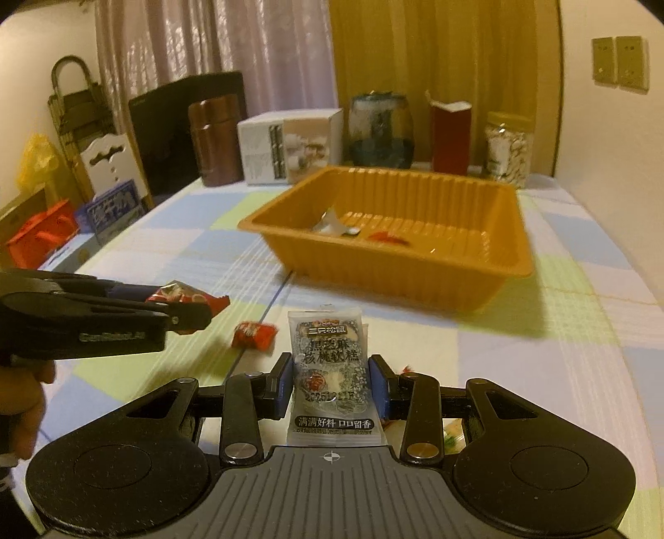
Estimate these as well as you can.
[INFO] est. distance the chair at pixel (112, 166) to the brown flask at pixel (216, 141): 1049 mm.
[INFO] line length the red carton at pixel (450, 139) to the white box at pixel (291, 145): 292 mm.
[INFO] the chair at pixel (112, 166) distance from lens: 1160 mm.
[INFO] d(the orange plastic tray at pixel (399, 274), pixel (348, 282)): 60 mm.
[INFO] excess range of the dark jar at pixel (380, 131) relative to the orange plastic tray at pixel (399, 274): 250 mm.
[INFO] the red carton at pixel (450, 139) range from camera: 477 mm.
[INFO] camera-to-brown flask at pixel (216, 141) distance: 575 mm.
